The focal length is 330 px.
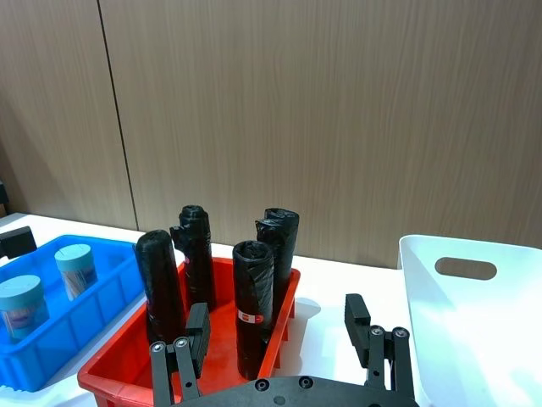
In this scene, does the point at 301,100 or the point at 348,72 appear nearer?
the point at 348,72

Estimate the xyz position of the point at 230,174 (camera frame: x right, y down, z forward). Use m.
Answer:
(-0.074, -0.056, 0.637)

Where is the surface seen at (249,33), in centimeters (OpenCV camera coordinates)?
(-3.3, -27.8, 54.1)

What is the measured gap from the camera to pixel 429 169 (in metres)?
0.526

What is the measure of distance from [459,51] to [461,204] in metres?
0.229

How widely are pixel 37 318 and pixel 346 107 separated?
0.524 m

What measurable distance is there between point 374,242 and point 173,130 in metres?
0.432

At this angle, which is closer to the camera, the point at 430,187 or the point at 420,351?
the point at 420,351

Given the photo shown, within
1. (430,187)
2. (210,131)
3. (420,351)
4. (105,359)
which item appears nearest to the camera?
(105,359)

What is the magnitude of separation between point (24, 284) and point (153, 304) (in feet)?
0.589

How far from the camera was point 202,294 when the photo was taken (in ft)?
1.570

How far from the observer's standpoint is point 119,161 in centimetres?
70.6

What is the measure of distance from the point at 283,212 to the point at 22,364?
33.4 centimetres

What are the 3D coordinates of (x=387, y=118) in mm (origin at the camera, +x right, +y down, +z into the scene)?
(184, -134, 519)

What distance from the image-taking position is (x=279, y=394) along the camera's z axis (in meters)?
0.101

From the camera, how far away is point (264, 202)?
63.6 cm

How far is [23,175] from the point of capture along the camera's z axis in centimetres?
80.7

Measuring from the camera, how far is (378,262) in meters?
0.610

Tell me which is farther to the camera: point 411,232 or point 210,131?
point 210,131

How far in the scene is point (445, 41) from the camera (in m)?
0.461

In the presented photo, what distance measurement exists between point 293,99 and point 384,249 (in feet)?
1.011

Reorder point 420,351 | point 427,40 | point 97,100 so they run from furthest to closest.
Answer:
point 97,100 > point 427,40 > point 420,351

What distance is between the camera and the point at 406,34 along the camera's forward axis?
473 mm
